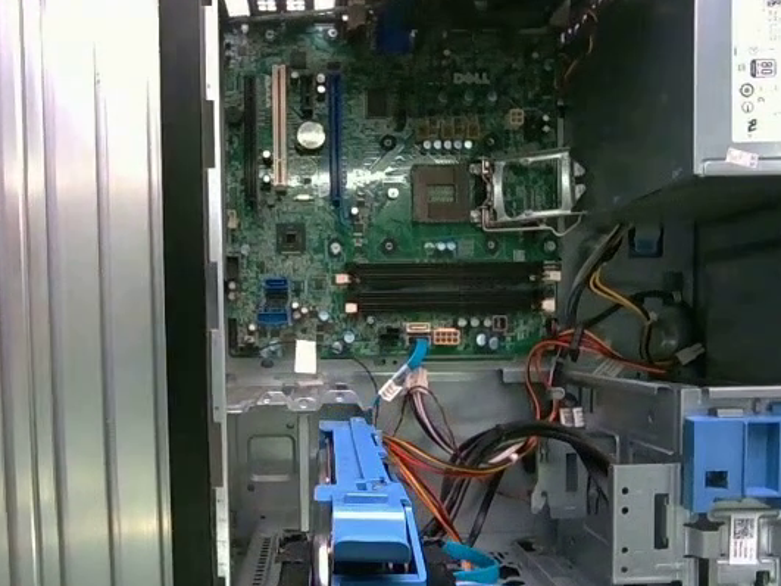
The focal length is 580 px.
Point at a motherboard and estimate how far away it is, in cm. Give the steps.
Pixel: (368, 134)
Edges: (391, 30), (391, 354)
Span in the image = 354 - 30 = 324 px
True span ~ 23.4 cm
Distance from the camera = focal length * true span / span in the image = 580 * 23.4 / 324 = 41.9 cm
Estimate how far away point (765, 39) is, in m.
0.28
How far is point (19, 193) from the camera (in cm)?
44.0
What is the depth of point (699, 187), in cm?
30.7
